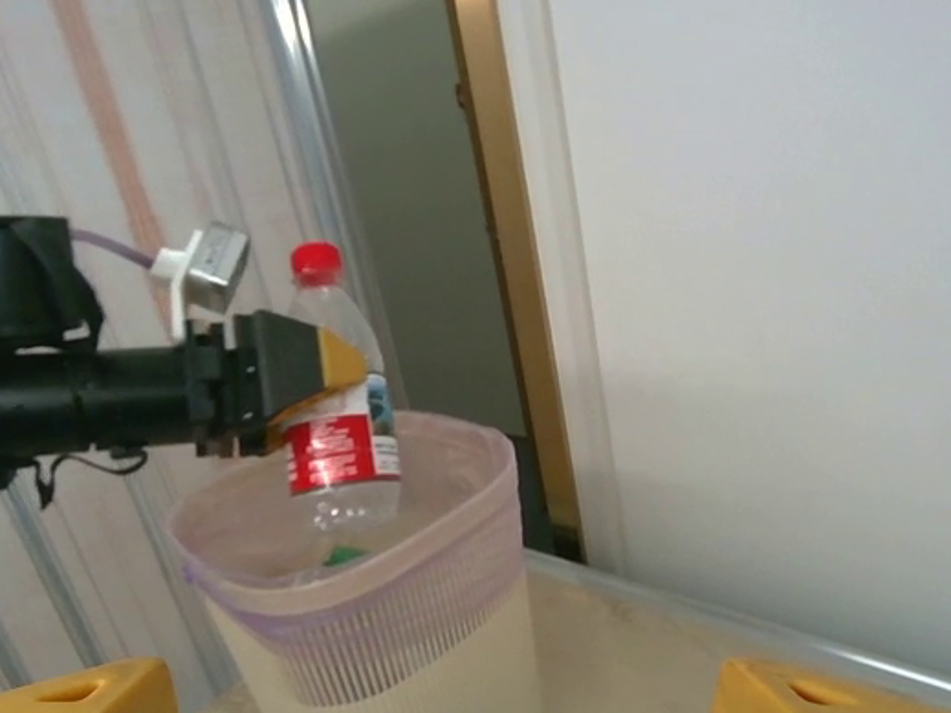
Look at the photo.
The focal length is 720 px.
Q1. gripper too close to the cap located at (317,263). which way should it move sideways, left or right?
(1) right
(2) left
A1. 1

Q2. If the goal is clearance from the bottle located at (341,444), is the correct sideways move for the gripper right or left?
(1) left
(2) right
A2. 2

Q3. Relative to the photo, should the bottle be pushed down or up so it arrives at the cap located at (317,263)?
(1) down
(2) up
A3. 2

